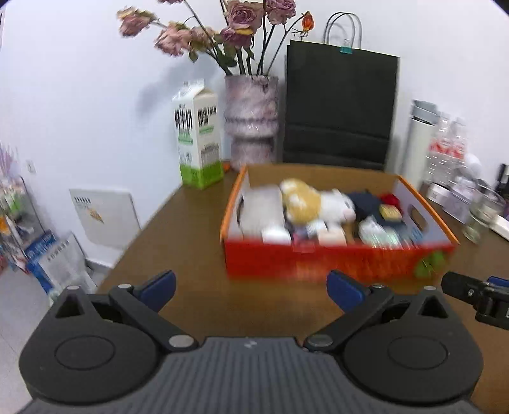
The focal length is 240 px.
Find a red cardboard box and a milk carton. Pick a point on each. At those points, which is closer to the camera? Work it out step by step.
Red cardboard box: pixel (318, 257), depth ~ 26.3 cm
Milk carton: pixel (198, 133), depth ~ 45.2 cm
Depths: 26.3 < 45.2
Answer: red cardboard box
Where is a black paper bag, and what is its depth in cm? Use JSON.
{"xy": [340, 105], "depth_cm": 45.9}
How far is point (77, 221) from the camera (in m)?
1.027
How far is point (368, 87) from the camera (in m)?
0.420
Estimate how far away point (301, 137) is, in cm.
51.4
